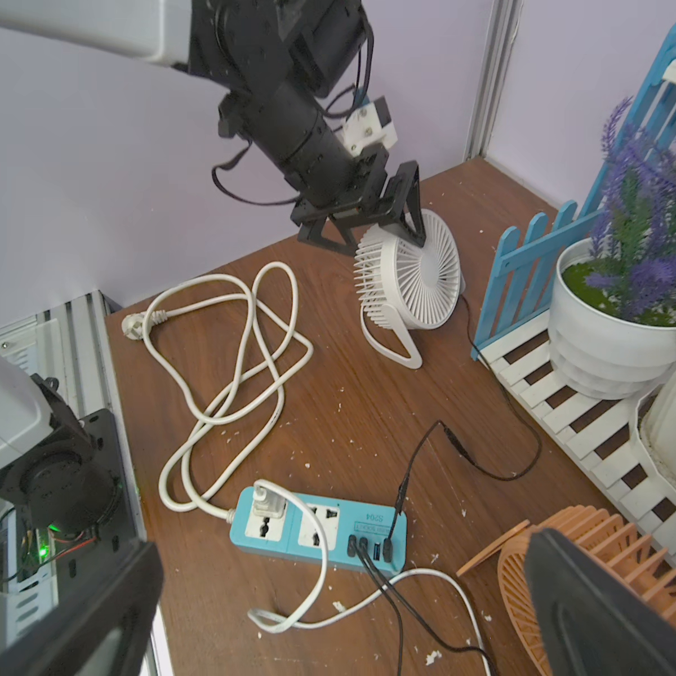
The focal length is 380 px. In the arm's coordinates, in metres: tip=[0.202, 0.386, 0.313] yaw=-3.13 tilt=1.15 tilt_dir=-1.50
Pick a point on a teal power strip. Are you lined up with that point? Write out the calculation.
Teal power strip: at (274, 536)
Going straight down, the gripper lands at: (363, 637)
Error right in the image ≈ -0.075 m
Error up in the image ≈ 0.066 m
Image right, in the arm's axes = (cos(yaw), sin(yaw)) = (cos(-3.13), sin(-3.13)) = (-1.000, -0.012)
Image up, in the arm's axes = (-sin(yaw), cos(yaw)) = (0.012, -1.000)
Move = error right × image right + error up × image up = -0.075 × (-1.000, -0.012) + 0.066 × (0.012, -1.000) = (0.076, -0.065) m
Goal = tip + move = (0.202, 0.386) + (0.076, -0.065) = (0.278, 0.321) m
Distance to move = √(0.076² + (-0.065)²) = 0.100 m
Lined up (within 0.02 m)? 0.100 ≥ 0.02, so no
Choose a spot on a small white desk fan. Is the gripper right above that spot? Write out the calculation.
Small white desk fan: at (409, 280)
Going straight down, the gripper lands at: (363, 637)
Error right in the image ≈ 0.069 m
Error up in the image ≈ 0.291 m
Image right, in the arm's axes = (cos(yaw), sin(yaw)) = (cos(-3.13), sin(-3.13)) = (-1.000, -0.012)
Image up, in the arm's axes = (-sin(yaw), cos(yaw)) = (0.012, -1.000)
Move = error right × image right + error up × image up = 0.069 × (-1.000, -0.012) + 0.291 × (0.012, -1.000) = (-0.066, -0.292) m
Goal = tip + move = (0.202, 0.386) + (-0.066, -0.292) = (0.136, 0.094) m
Distance to move = √((-0.066)² + (-0.292)²) = 0.299 m
Lined up (within 0.02 m)? 0.299 ≥ 0.02, so no
